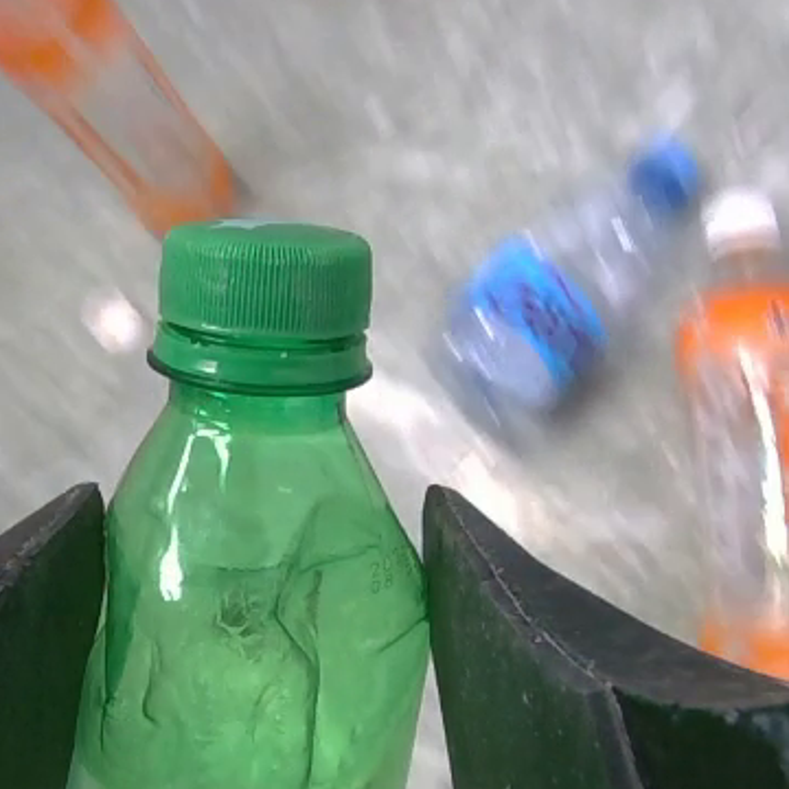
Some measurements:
Shifting the blue cap seen at (662,169) onto where the orange bottle seen at (53,27) is means going, along the camera's axes, 29 centimetres left, 5 centimetres up and 4 centimetres back.
For the white cap seen at (741,220) versus the orange bottle in the camera frame, the vertical direction is down.
The blue label sits, compared with the white cap seen at (741,220), to the left in the photo.
